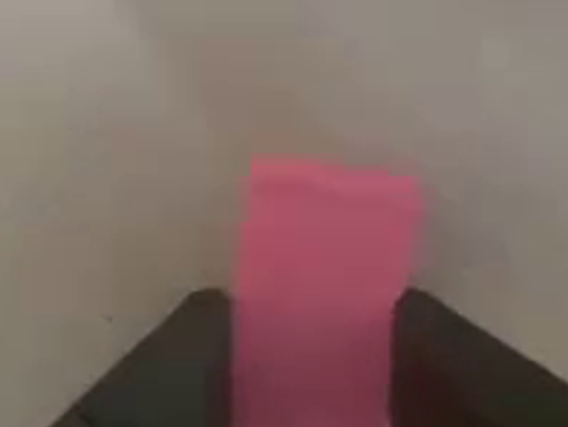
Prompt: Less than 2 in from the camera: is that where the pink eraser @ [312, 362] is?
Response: No.

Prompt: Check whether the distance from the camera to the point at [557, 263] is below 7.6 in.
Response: Yes.

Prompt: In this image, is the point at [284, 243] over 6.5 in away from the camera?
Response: No.

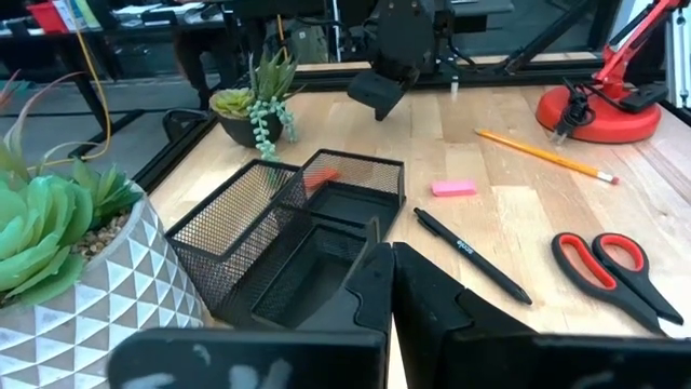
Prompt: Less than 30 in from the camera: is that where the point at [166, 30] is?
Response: No.

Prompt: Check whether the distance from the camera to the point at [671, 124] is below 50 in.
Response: Yes.

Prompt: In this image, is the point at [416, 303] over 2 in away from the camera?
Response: Yes.

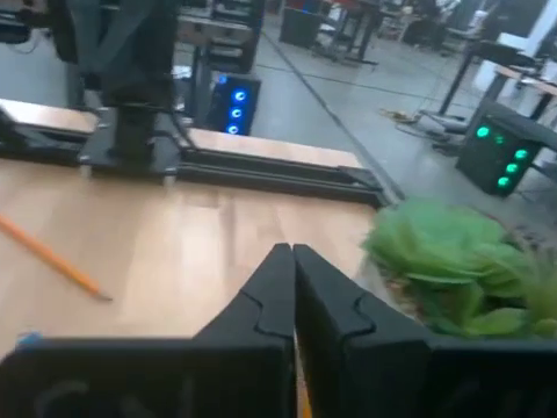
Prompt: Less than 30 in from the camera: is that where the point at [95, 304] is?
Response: Yes.

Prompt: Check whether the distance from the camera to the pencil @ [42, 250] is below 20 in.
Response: Yes.

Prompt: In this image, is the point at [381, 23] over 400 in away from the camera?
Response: No.

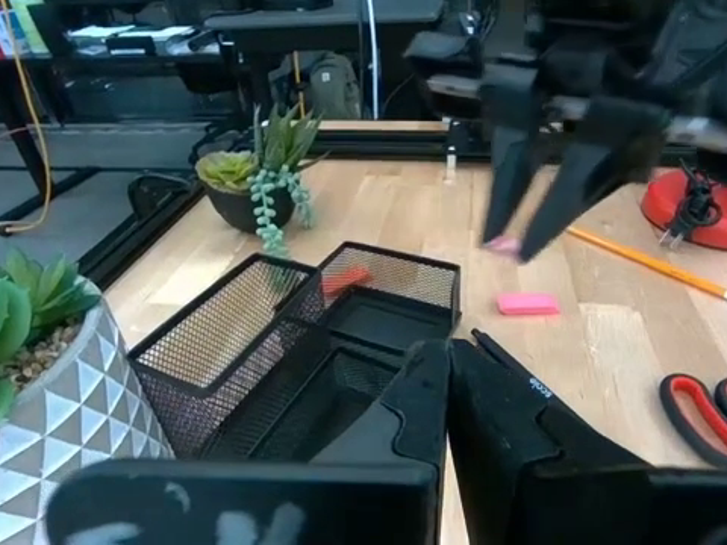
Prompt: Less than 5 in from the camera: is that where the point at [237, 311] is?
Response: No.

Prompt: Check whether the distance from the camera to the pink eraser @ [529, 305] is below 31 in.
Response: Yes.

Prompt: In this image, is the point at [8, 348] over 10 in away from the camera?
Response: No.

